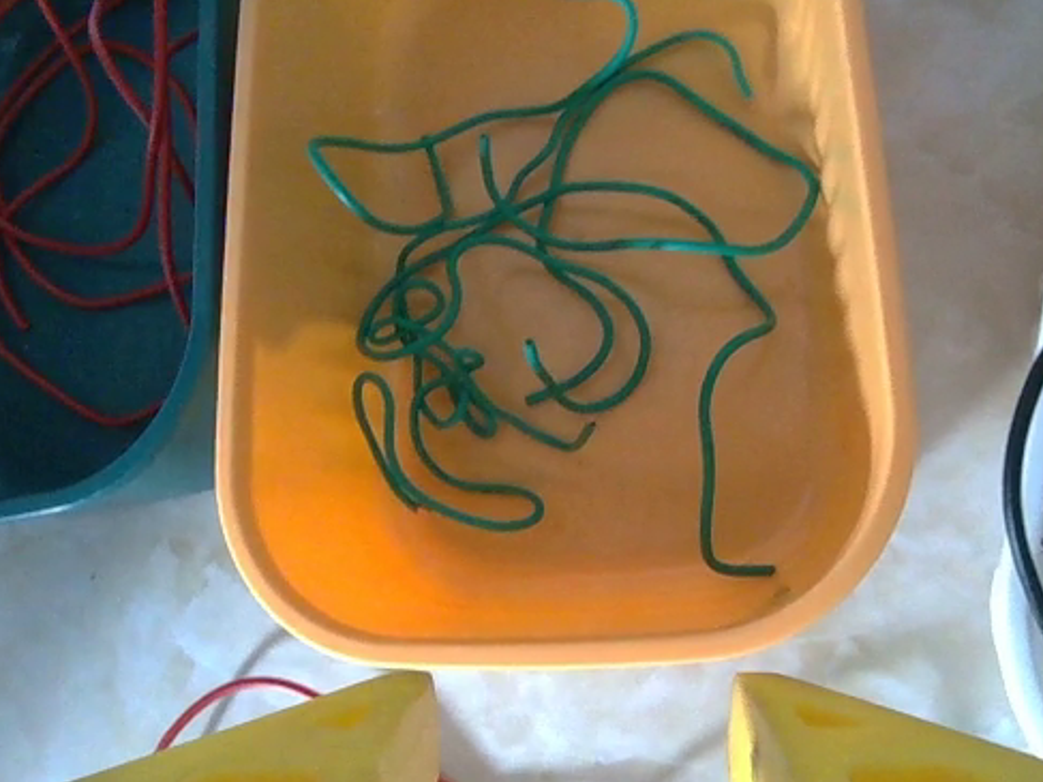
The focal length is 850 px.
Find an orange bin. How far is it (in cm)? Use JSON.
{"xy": [399, 13], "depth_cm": 29.4}
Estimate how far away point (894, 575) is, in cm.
22.6
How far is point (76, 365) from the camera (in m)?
0.304
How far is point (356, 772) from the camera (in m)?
0.068
